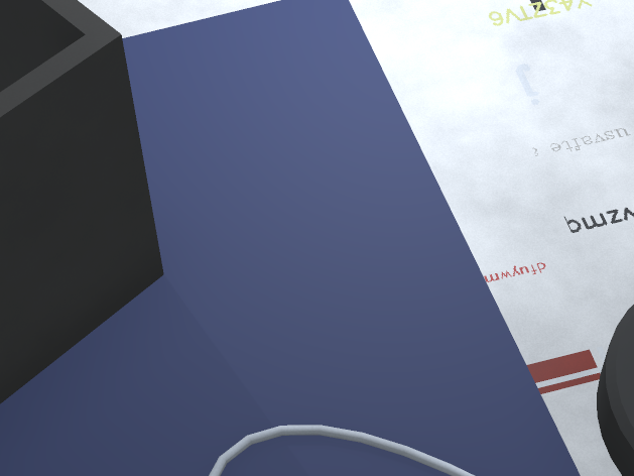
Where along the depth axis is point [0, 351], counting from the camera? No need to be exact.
Point [0, 351] sits about 0.64 meters away.
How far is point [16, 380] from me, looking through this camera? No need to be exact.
0.66 meters or so.
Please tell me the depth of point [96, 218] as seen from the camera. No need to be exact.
Point [96, 218] sits about 0.63 meters away.
